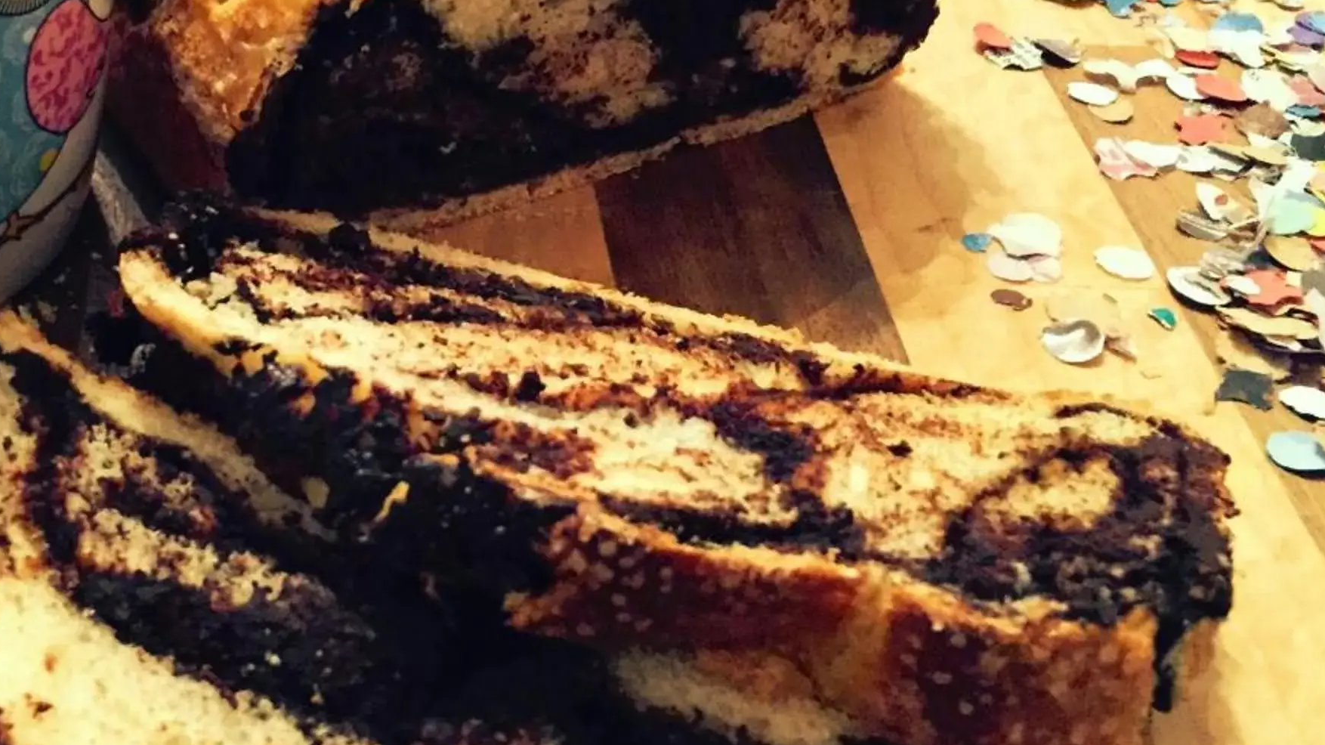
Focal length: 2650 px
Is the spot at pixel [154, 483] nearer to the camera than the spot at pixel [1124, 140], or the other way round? The spot at pixel [154, 483]
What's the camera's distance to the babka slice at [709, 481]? 0.291 metres
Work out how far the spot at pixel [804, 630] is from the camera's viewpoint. 0.276 metres
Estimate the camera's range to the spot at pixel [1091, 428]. 0.305 metres
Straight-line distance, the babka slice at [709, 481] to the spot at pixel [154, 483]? 0.062 metres
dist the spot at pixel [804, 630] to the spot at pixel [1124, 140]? 0.133 metres
